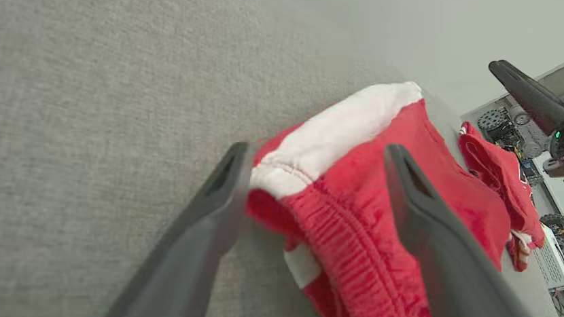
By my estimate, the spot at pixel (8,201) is 4 inches from the camera.
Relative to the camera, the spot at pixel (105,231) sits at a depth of 4 inches.
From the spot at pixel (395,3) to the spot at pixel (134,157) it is 28 inches.
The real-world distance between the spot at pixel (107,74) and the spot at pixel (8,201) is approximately 2 inches.
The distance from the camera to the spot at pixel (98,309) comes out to 4 inches.
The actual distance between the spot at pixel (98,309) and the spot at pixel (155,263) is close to 2 inches.
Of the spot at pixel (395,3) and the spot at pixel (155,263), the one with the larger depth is the spot at pixel (395,3).
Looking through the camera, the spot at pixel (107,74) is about 5 inches away.
